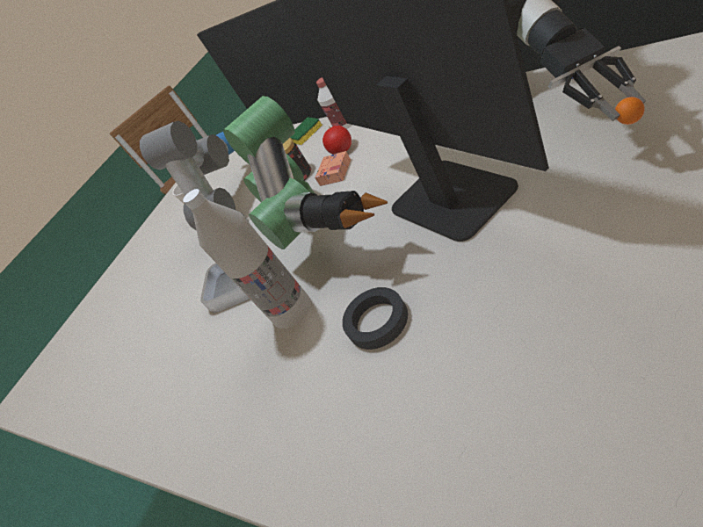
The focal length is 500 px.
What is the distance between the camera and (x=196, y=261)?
4.190ft

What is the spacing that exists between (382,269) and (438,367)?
0.255 metres

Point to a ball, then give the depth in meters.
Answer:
(630, 111), 0.738 meters

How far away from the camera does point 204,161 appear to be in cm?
121.9

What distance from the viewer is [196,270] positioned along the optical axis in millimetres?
1246

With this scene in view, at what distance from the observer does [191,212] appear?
3.932ft

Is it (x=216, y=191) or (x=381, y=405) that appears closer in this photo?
(x=381, y=405)

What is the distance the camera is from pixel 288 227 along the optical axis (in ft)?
3.072

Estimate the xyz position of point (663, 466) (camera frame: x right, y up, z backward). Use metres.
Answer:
(0.338, -0.220, -0.540)

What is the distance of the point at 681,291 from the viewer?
0.659 metres

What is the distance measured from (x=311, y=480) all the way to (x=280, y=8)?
143.0 cm

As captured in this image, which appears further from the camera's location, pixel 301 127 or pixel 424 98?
pixel 301 127

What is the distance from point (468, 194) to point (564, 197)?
17.5cm

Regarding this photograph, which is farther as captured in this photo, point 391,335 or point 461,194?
point 461,194

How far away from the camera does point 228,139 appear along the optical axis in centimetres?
100.3

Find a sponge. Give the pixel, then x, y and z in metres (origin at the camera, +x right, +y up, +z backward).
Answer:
[306,130], at (-0.131, 0.385, -1.440)

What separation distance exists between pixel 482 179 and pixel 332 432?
55.1cm

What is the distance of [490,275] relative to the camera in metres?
0.819

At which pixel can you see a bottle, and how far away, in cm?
(248,261), 84.0 cm

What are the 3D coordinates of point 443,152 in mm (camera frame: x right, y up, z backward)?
(204, 247, -1108)
